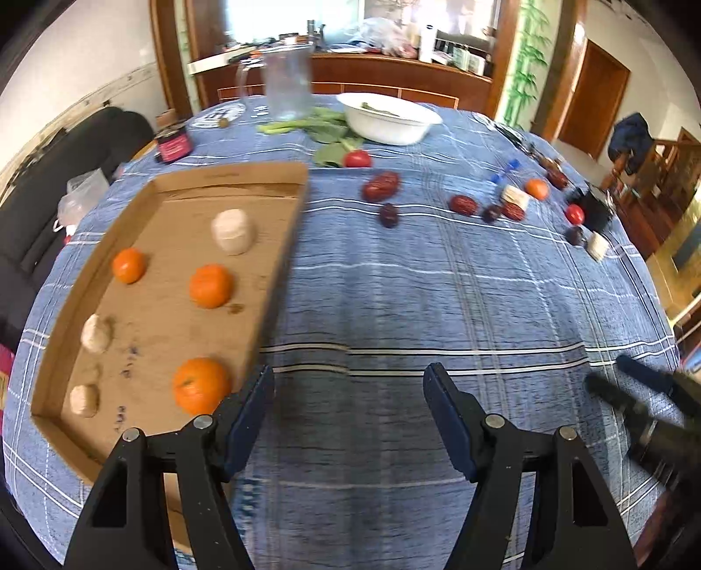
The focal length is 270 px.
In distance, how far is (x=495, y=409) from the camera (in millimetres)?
150

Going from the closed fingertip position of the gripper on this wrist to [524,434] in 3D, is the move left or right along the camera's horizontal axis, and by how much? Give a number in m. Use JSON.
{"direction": "right", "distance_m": 0.057}

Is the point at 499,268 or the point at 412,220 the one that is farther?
the point at 412,220

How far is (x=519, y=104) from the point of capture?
705 millimetres

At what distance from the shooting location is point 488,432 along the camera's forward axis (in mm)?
68

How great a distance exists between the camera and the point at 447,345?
177 millimetres

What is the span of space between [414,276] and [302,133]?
29.6cm

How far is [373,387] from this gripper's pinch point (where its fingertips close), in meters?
0.041

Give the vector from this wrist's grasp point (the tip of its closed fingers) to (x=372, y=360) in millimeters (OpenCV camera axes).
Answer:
(15, 7, 40)

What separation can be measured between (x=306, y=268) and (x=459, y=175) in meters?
0.241

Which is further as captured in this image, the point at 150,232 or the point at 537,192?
the point at 537,192

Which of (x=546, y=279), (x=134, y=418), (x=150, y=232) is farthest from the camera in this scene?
(x=150, y=232)

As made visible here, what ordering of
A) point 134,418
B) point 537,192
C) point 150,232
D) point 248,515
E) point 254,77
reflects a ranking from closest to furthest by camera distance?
point 248,515, point 134,418, point 150,232, point 537,192, point 254,77

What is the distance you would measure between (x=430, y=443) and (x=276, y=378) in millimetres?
104

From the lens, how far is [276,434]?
0.140m

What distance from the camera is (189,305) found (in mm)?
185

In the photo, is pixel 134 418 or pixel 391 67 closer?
pixel 134 418

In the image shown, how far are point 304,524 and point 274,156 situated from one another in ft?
1.228

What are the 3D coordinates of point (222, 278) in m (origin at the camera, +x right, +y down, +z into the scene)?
(-0.089, -0.012, 0.175)

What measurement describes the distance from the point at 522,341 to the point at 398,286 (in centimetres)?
11.0

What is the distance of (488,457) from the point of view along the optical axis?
61mm

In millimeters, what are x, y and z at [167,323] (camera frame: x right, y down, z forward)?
(-142, 22, 175)

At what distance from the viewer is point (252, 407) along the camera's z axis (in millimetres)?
84

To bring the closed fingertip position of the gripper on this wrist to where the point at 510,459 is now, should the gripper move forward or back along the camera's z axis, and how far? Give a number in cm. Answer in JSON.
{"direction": "back", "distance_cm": 7.6}

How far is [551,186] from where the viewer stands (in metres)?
0.327

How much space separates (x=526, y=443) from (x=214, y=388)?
149 mm

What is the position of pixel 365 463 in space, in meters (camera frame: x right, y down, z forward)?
(0.009, 0.097, 0.134)
